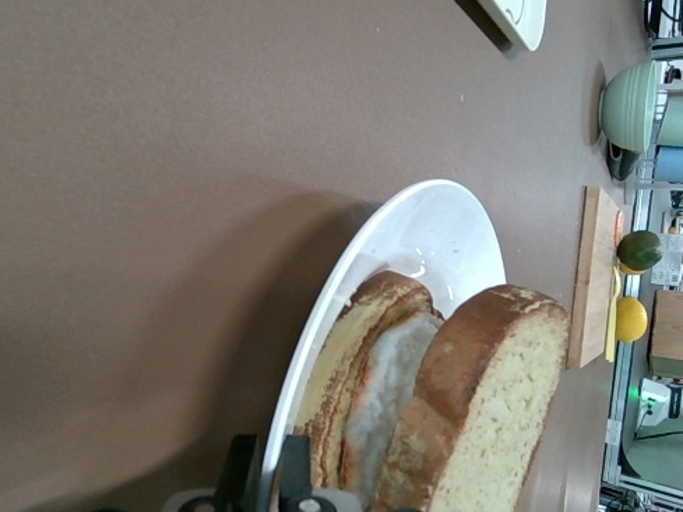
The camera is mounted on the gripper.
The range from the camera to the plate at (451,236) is 0.25 meters.
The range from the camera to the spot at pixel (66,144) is 0.11 meters.
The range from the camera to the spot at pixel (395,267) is 0.23 meters.
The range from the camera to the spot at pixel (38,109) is 0.11 meters.
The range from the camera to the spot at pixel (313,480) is 0.16 meters.
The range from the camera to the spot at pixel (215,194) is 0.15 meters.
